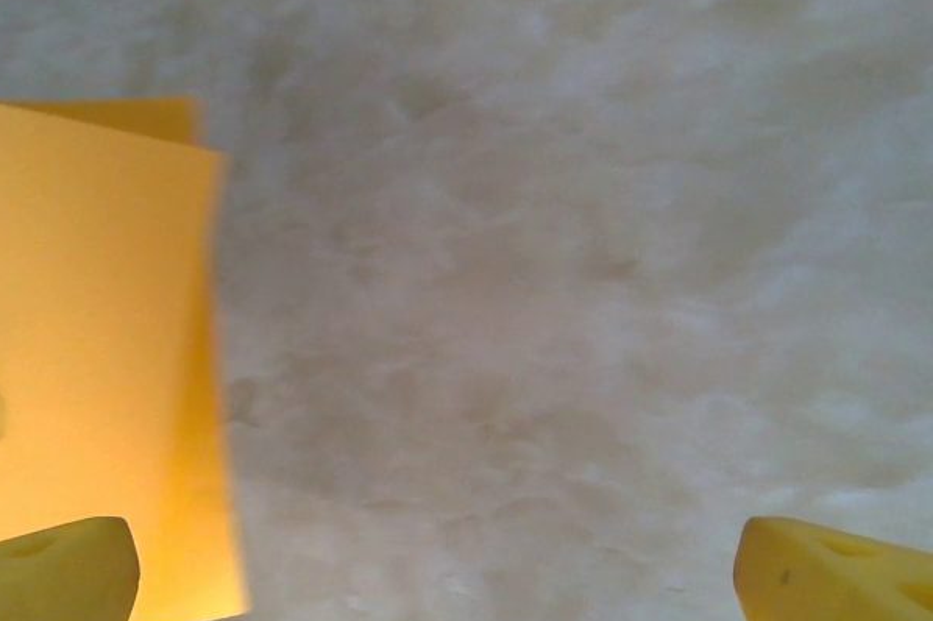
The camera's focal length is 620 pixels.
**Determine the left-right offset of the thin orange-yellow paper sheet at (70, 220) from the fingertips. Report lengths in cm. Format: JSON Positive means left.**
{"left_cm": 12}

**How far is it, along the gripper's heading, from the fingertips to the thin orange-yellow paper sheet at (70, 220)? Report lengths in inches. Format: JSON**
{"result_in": 5}

